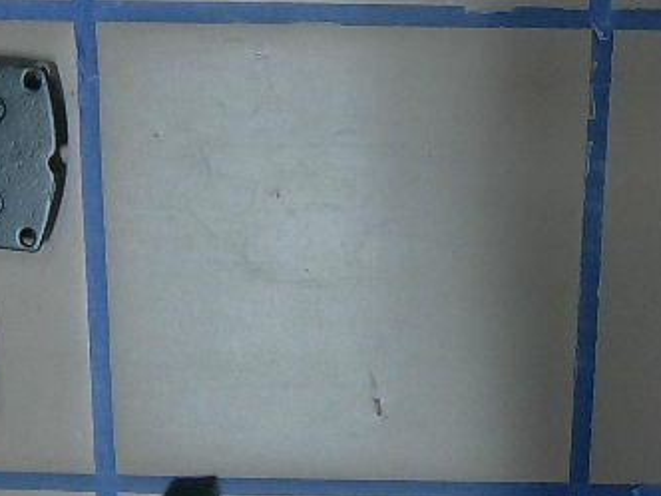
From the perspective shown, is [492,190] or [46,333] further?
[46,333]

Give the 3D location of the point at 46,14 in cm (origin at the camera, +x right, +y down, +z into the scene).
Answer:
(-13.2, -10.9, 43.7)

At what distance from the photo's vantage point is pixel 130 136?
44.9 cm

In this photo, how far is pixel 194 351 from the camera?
0.476m

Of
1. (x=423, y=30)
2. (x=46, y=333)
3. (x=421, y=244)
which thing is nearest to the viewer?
(x=423, y=30)

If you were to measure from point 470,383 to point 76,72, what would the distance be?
24.3 cm

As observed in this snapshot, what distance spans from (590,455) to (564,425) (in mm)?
21

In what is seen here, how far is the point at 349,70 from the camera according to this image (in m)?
0.429

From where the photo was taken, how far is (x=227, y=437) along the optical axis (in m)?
0.487

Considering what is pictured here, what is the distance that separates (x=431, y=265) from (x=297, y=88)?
0.107 m

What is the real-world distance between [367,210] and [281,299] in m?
0.062

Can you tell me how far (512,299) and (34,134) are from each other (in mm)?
240

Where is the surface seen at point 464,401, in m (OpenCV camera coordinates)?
(0.068, 0.077, 0.468)

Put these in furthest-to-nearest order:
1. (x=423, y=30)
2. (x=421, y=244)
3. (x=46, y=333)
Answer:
(x=46, y=333) > (x=421, y=244) > (x=423, y=30)

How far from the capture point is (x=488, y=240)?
1.457 feet

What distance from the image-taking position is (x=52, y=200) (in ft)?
1.485

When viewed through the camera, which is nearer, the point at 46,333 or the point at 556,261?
the point at 556,261

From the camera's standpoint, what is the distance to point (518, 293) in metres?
0.450

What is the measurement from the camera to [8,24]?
441mm

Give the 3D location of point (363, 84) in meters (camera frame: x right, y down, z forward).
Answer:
(0.015, -0.077, 0.430)

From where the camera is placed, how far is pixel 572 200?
43.4 cm

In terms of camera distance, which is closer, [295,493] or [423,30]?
[423,30]

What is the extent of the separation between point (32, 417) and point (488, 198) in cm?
25.6
